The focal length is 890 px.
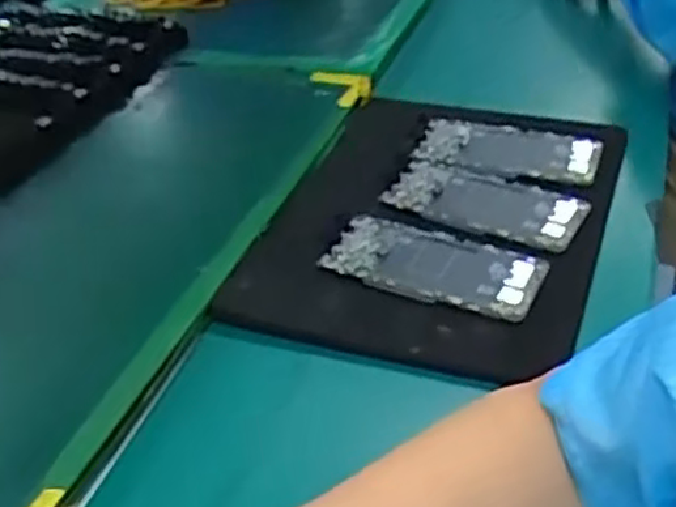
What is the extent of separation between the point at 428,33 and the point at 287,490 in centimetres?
58.4

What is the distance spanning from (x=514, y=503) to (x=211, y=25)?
0.746m

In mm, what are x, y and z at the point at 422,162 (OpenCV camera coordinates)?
(71, -76, 742)

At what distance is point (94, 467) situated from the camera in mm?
522

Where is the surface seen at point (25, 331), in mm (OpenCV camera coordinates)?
(-223, 55, 643)

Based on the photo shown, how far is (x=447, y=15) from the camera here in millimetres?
987

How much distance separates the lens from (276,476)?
537mm

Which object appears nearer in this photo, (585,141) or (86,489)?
(86,489)

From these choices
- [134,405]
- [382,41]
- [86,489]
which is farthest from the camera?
[382,41]

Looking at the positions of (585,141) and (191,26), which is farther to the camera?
(191,26)

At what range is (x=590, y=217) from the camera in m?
0.666

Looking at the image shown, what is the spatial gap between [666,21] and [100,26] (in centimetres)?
58.1

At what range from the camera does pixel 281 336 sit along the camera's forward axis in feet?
2.013

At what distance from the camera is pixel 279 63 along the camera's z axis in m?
0.922

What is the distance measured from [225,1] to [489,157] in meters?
0.482

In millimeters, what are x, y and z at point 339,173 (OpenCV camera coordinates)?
(1, -65, 718)

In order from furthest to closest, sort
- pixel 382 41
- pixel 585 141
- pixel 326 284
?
pixel 382 41 > pixel 585 141 > pixel 326 284

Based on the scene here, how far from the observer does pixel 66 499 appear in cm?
50.0

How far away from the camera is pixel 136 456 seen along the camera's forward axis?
530 millimetres

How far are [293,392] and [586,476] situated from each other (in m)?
0.230

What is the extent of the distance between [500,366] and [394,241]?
5.36 inches

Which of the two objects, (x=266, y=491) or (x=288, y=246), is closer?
(x=266, y=491)

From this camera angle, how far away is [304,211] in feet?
2.232
